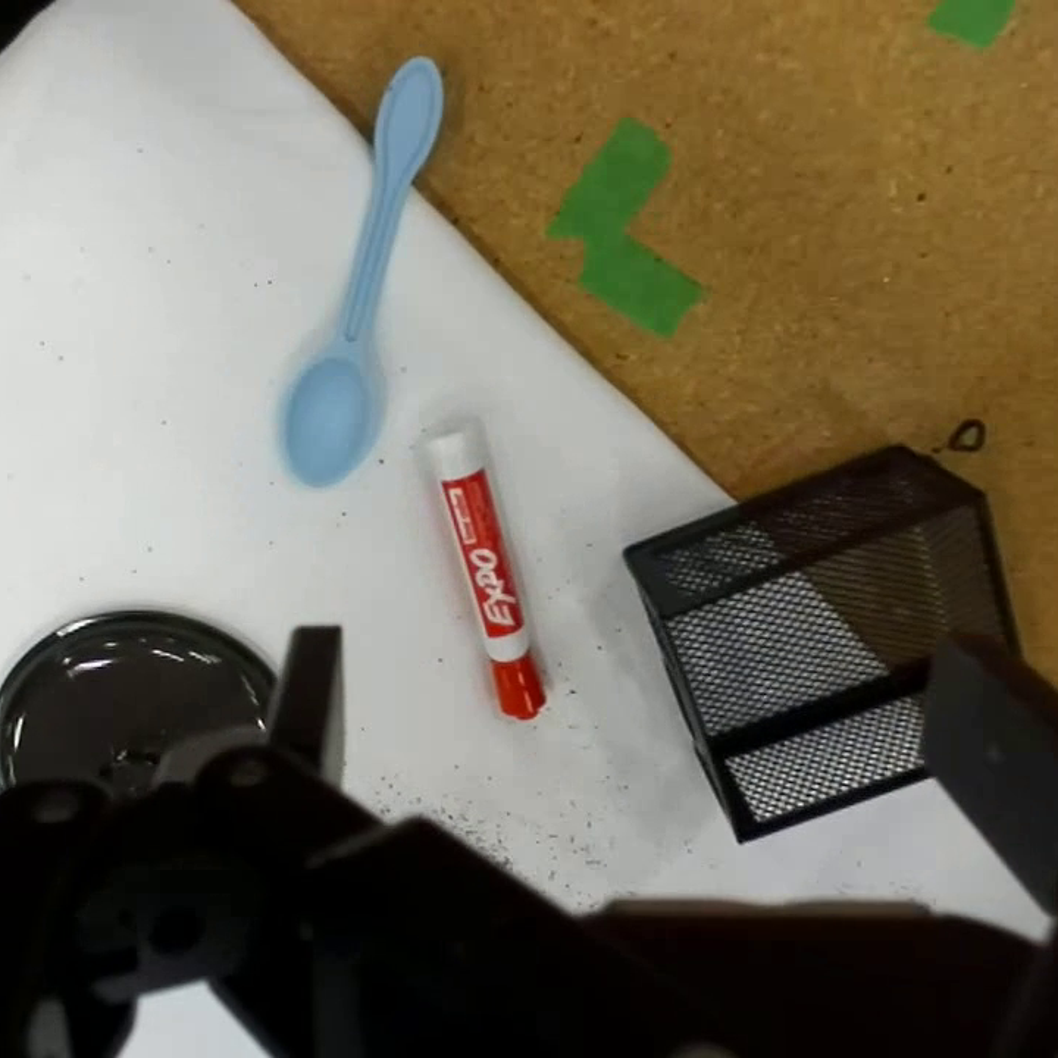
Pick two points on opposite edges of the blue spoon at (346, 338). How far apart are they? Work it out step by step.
True size ≈ 14.6 cm
Edges: (317, 487), (401, 66)
Apparent size = sqrt((401 - 317)^2 + (487 - 66)^2) = 429 px
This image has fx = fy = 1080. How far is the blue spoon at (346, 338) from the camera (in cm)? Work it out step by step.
Depth = focal length * true size / apparent size = 1080 * 14.6 / 429 = 36.8 cm
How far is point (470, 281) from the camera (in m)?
0.37
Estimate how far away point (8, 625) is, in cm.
41.6
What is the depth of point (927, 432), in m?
0.41
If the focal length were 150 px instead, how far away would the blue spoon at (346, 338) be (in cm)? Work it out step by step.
Depth = focal length * true size / apparent size = 150 * 14.6 / 429 = 5.1 cm
